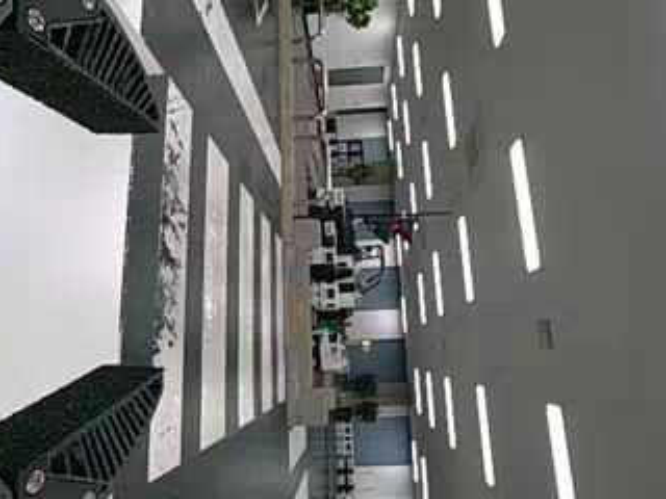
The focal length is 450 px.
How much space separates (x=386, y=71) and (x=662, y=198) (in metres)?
11.299

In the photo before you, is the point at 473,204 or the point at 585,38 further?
the point at 473,204

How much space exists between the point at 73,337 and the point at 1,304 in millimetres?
110

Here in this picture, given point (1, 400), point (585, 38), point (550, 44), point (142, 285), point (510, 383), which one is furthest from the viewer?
point (510, 383)

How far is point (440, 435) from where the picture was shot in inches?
364.33

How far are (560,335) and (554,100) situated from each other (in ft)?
6.204

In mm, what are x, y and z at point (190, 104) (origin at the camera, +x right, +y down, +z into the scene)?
(-974, -988, 3062)

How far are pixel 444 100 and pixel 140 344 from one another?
6440 mm

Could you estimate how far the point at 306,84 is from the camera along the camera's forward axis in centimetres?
997.6

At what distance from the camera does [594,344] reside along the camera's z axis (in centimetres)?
316.4

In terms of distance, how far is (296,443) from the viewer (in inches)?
272.72

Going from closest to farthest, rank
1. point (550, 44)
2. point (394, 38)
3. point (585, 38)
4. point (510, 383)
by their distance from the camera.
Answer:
point (585, 38) → point (550, 44) → point (510, 383) → point (394, 38)

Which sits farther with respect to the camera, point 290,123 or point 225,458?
point 290,123

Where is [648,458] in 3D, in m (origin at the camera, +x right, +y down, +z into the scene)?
(1.815, 1.207, 2.608)

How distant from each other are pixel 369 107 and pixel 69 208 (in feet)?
42.050

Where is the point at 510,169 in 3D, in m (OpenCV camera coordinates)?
(1.818, -0.820, 4.632)

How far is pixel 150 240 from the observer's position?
7.741 feet

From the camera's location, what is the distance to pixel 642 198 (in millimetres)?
2563

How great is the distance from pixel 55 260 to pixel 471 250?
6.259 meters

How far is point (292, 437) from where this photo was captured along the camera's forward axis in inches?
262.08

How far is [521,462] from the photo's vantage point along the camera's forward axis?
468.3 cm

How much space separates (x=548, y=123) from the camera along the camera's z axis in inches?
146.34

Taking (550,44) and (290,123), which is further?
(290,123)
